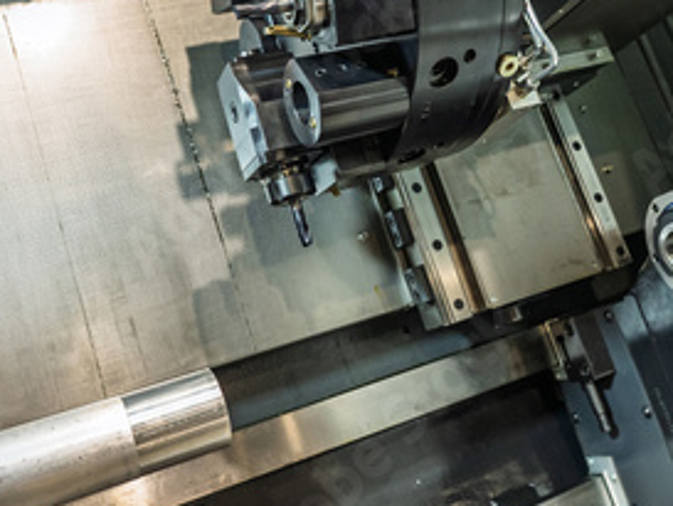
From where the picture was taken, the cylindrical metal workpiece at <60, 457> is about 33 inches away.
From where the picture was taken, the metal bracket at <587, 183> is about 47 inches away.
From where the picture was taken, the spot at <444, 3> is about 31 inches away.
From where the picture was taken, the spot at <343, 341> is about 45 inches away.
From where the picture was taken, the spot at <25, 60> is about 44 inches away.
From where the picture was taken, the spot at <425, 423> is about 45 inches away.
The 3D distance between the metal bracket at <587, 183> and the spot at <25, 60> comes to 28 inches.
